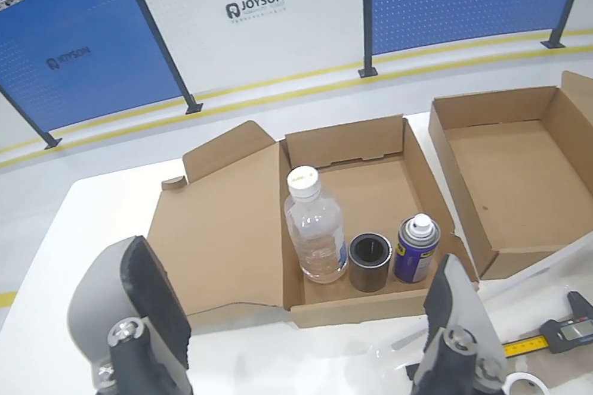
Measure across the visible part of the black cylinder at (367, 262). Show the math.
True span ≈ 4.6 cm
Opposite edges: (349, 262), (390, 263)
Span in the image = √((390 - 349)² + (263 - 262)²) = 41 px
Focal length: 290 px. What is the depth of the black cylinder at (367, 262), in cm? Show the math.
Depth = focal length × true span / span in the image = 290 × 4.6 / 41 = 32.5 cm
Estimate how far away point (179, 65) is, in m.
2.18
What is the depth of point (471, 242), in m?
0.38
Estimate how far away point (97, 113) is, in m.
2.47
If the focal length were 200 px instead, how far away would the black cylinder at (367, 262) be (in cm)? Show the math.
Depth = focal length × true span / span in the image = 200 × 4.6 / 41 = 22.4 cm
